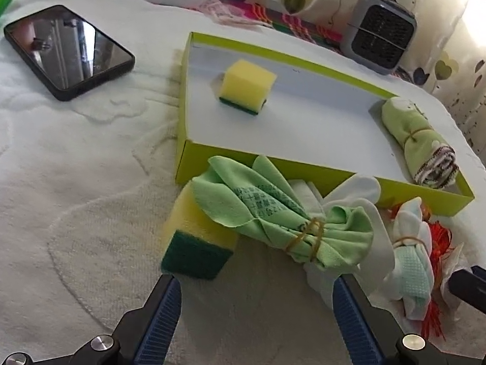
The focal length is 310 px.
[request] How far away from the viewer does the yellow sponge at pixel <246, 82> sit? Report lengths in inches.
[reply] about 8.9 inches
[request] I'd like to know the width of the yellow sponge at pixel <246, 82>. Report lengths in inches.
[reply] about 1.5 inches
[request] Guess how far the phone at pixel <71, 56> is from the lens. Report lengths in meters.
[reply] about 0.207 meters
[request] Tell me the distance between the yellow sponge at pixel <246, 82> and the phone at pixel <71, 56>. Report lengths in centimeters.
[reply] about 14.9 centimeters
